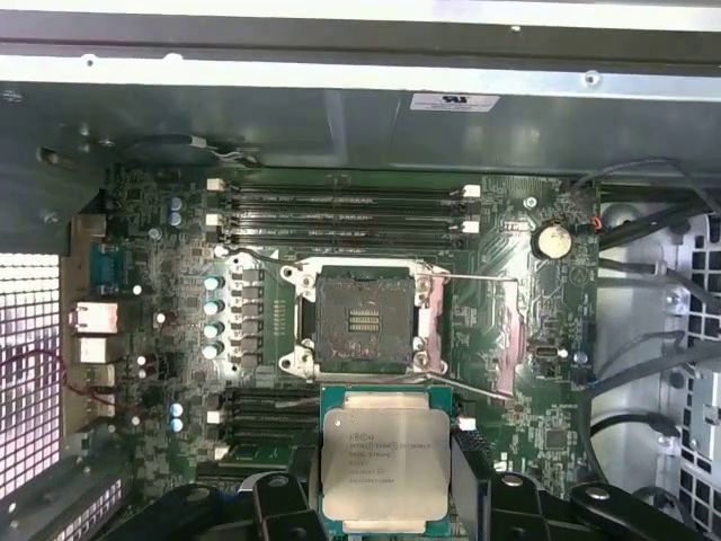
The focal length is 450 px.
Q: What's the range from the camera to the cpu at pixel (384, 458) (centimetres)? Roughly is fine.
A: 15cm
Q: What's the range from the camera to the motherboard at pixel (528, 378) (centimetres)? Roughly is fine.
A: 28cm
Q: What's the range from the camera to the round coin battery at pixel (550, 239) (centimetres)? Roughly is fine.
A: 27cm
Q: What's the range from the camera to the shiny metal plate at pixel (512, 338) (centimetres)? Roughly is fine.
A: 27cm
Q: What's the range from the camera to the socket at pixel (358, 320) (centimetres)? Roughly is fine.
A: 27cm
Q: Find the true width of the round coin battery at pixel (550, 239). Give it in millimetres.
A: 25mm
